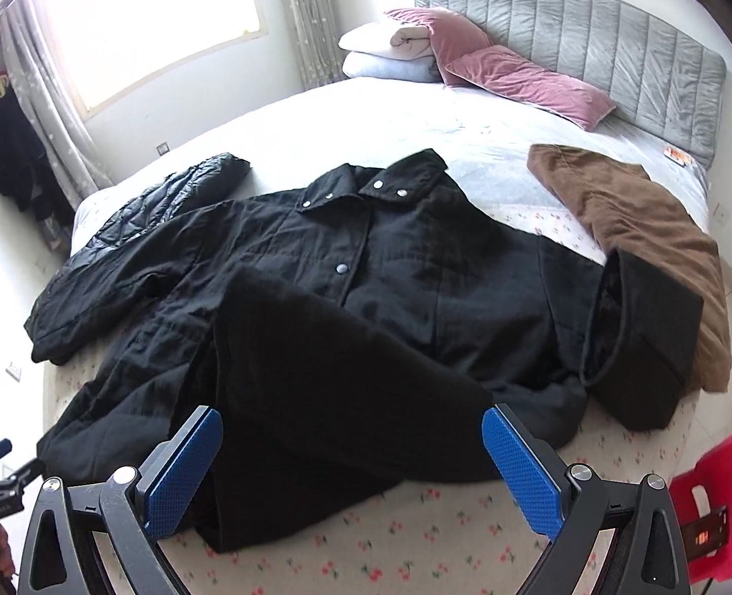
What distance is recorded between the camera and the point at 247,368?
0.525 feet

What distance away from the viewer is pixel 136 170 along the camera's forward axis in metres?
1.711

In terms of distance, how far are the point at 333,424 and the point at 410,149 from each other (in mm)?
681

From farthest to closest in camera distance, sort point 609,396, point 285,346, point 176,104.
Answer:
point 176,104, point 609,396, point 285,346

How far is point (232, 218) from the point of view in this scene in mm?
503

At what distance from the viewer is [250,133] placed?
3.165ft

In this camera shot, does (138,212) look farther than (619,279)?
Yes

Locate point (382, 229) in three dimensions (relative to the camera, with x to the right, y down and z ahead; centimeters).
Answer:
(2.3, -9.2, 41.6)

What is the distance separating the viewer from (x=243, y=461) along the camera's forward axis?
191mm

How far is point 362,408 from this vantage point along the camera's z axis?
166 millimetres

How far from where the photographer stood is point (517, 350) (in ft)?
0.915

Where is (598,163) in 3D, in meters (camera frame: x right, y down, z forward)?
(0.530, -0.312, 0.514)

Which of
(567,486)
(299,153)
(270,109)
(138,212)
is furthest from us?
(270,109)

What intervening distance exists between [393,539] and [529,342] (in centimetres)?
22.6

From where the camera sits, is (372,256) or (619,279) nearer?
(619,279)

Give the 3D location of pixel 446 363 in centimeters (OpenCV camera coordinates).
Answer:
(8.0, 6.4, 29.7)

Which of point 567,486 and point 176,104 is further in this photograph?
point 176,104

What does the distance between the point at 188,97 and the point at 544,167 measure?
236.4cm

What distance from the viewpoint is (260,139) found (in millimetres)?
892

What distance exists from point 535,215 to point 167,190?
775mm

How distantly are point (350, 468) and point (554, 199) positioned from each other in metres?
0.573

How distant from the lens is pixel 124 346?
0.336 metres

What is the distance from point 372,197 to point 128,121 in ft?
7.443
